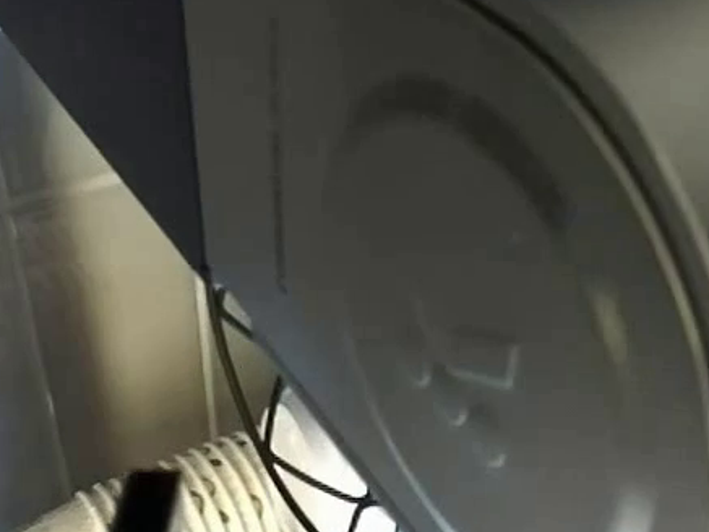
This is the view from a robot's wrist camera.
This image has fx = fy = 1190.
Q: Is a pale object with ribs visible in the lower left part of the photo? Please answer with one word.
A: Yes
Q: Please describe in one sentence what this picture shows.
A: The picture is a dim close-up of a large grey surface with a curved edge and raised markings, with dark wires and a pale ribbed object below it and to the left.
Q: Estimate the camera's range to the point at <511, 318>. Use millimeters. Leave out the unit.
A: 171
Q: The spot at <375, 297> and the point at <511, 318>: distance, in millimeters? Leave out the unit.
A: 42
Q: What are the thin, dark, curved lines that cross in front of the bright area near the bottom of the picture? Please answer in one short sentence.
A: They appear to be thin wires or rods.
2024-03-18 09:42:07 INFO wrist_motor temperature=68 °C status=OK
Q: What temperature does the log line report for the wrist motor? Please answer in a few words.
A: 68 °C
